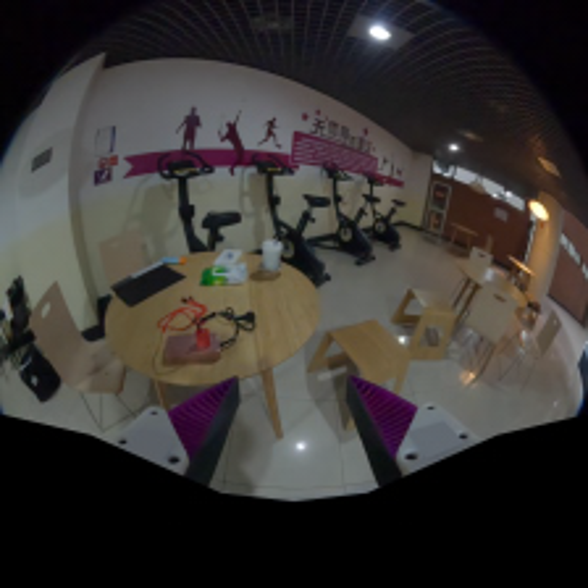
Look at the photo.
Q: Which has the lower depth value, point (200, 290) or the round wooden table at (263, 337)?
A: Looks like the round wooden table at (263, 337).
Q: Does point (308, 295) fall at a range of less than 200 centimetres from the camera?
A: Yes
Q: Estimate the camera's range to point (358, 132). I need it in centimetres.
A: Roughly 347.8 centimetres.
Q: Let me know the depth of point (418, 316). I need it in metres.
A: I'd say 2.049 metres.
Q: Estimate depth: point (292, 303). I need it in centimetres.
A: That's 87.9 centimetres.
